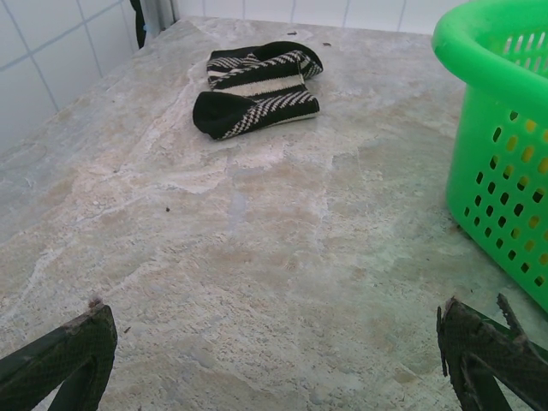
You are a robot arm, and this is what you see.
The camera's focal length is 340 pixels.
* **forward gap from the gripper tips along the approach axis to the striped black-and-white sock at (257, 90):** 21 cm.
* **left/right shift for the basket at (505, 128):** Right by 9 cm.
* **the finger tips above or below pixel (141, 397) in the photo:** Above.
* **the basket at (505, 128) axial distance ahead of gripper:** 7 cm.
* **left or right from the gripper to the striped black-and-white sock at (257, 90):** Left.
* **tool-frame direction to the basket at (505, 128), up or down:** Up.
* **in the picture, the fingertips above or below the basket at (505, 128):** Below.
